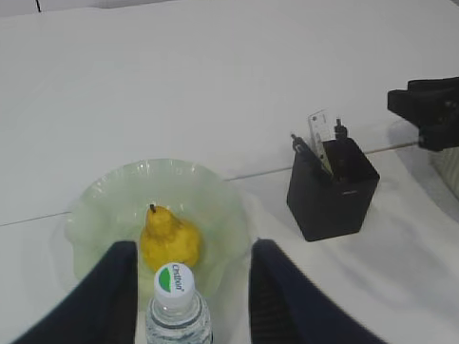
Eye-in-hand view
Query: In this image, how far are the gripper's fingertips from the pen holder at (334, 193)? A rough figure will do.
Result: ~17 inches
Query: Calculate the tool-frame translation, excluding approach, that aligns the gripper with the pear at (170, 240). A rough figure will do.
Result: left: 1 inch; down: 8 inches
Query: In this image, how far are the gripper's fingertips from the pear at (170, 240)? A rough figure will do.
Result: ~16 inches
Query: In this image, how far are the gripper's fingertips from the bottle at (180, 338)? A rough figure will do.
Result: ~11 inches
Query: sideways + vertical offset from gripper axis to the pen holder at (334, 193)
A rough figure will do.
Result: right: 6 inches; down: 6 inches
